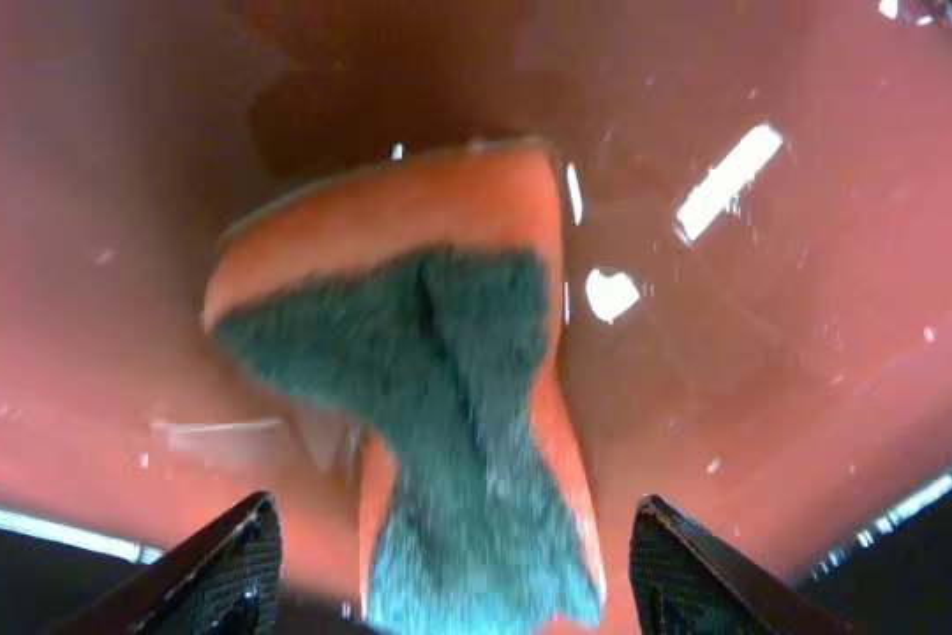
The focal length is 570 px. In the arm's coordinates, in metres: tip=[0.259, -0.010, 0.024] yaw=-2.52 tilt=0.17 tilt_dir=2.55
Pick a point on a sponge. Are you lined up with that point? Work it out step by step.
Sponge: pixel (422, 353)
Where the gripper would land: (451, 505)
Offset right in the image ≈ -0.004 m
Offset up in the image ≈ 0.034 m
Image right, in the arm's axes = (cos(yaw), sin(yaw)) = (cos(-2.52), sin(-2.52)) = (-0.813, -0.582)
Image up, in the arm's axes = (-sin(yaw), cos(yaw)) = (0.582, -0.813)
Move = offset right · image right + offset up · image up = -0.004 · (-0.813, -0.582) + 0.034 · (0.582, -0.813) = (0.023, -0.025) m
New position = tip + move = (0.259, -0.010) + (0.023, -0.025) = (0.282, -0.035) m
Length of the move = √(0.023² + (-0.025)²) = 0.034 m
Lined up (within 0.02 m)? 0.034 ≥ 0.02, so no
